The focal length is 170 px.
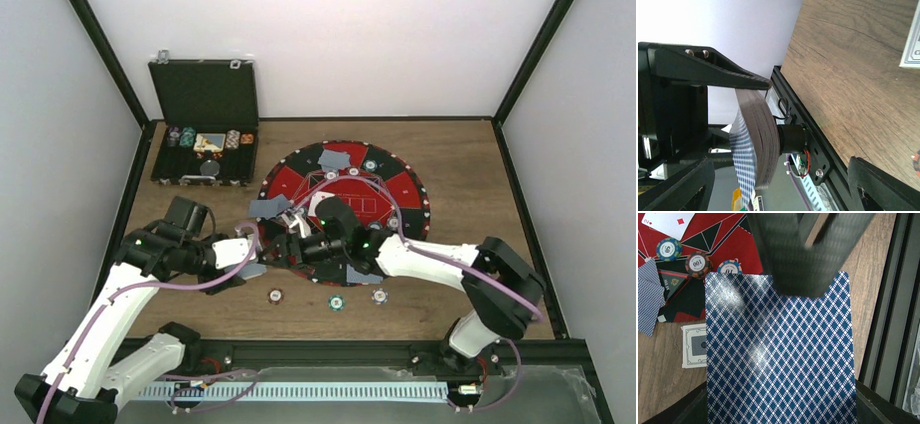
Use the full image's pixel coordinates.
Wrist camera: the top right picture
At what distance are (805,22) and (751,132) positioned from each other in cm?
41.0

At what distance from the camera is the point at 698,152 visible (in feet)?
0.488

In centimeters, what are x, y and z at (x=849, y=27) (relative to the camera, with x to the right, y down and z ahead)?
(12.2, -13.5, 29.4)

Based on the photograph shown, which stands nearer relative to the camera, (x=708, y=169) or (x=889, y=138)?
(x=708, y=169)

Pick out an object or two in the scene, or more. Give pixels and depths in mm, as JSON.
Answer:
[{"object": "deck", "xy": [759, 140], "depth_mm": 98}]

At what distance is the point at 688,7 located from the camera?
1.411ft

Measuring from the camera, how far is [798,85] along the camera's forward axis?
0.441 m

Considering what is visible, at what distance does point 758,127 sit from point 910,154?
0.195 meters

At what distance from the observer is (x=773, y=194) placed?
0.538 m

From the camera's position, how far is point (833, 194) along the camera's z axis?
11.84 inches

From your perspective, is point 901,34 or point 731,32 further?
point 731,32

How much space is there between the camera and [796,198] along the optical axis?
410 mm

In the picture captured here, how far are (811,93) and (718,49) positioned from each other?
1.042ft

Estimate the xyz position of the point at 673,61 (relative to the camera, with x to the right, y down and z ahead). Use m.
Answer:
(-0.068, -0.028, 0.111)

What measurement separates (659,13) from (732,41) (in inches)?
7.29

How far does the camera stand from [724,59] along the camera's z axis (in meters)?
0.152

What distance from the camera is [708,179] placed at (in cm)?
8.9

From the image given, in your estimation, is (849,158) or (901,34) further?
(849,158)
